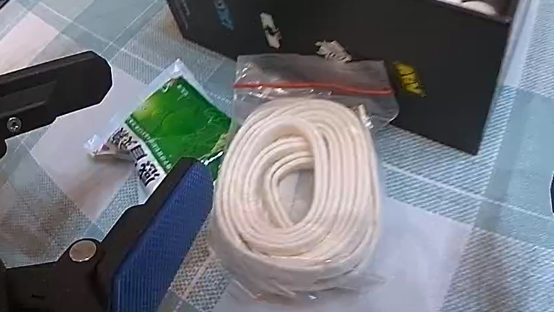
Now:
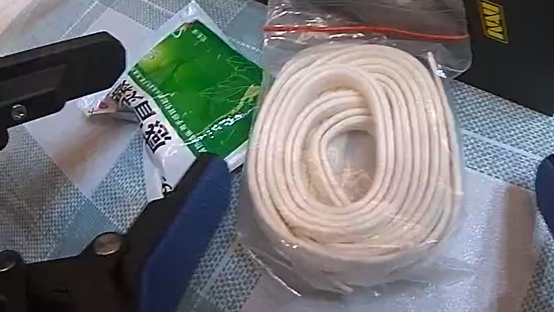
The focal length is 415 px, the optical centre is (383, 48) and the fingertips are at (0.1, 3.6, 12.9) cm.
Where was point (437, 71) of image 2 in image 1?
[365, 121]
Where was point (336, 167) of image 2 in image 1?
[284, 197]
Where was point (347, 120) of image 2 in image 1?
[294, 161]
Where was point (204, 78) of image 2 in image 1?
[186, 126]
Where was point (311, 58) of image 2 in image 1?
[268, 111]
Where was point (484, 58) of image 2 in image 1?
[409, 108]
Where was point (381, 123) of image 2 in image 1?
[318, 163]
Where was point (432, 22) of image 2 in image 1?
[362, 80]
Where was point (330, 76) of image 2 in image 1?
[282, 126]
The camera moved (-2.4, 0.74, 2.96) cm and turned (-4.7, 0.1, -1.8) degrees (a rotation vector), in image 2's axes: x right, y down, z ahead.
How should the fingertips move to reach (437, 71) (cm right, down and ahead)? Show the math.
In image 1: (365, 121)
Lens distortion: small
Corrected for the turn = (365, 121) rotated by (4.7, -0.1, 1.8) degrees = (363, 86)
Parallax in x = 363 − 437 = -74 px
Pixels from centre = 363 − 383 = -20 px
Depth = (focal length × move right − pixels from centre × move ahead) / parallax = (415 × (-2.4) − (-20) × 2.96) / (-74) = (-996 − (-59.2)) / (-74) = -936.8 / (-74) = 12.7 cm
Right of the camera = (x − centre x) × depth / focal length = (437 − 383) × 12.7 / 415 = 1.7 cm
Down from the camera = (y − centre y) × depth / focal length = (71 − 48) × 12.7 / 415 = 0.7 cm
From the fingertips = (right, down, depth) − fingertips = (1.7, 0.7, 12.7) − (0.1, 3.6, 12.9) = (1.6, -2.9, -0.2) cm
Between the fingers? no
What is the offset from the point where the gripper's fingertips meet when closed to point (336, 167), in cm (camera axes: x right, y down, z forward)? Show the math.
In image 1: (284, 197)
Lens distortion: too large to triangulate
Depth by eye ≈ 11.5 cm
Right of the camera = (x − centre x) × depth / focal length = (336 − 383) × 11.5 / 415 = -1.3 cm
Down from the camera = (y − centre y) × depth / focal length = (167 − 48) × 11.5 / 415 = 3.3 cm
From the fingertips = (right, down, depth) − fingertips = (-1.3, 3.3, 11.5) − (0.1, 3.6, 12.9) = (-1.4, -0.3, -1.4) cm
Between the fingers? yes
